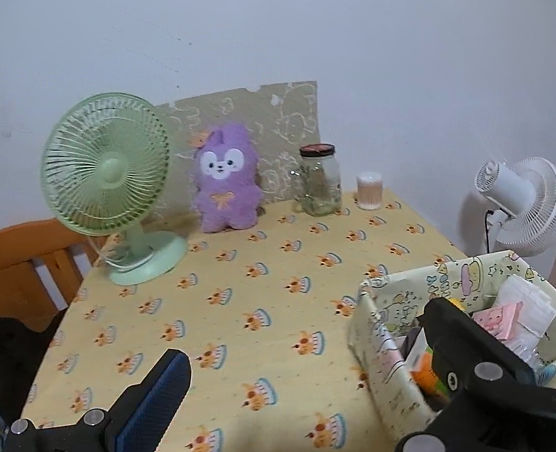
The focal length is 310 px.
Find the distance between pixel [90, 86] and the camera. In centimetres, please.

About 57.4 cm.

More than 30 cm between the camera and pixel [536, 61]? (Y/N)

Y.

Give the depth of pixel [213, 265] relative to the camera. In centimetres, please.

About 53.4 cm.

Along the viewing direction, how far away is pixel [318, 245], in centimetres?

About 54.4 cm.

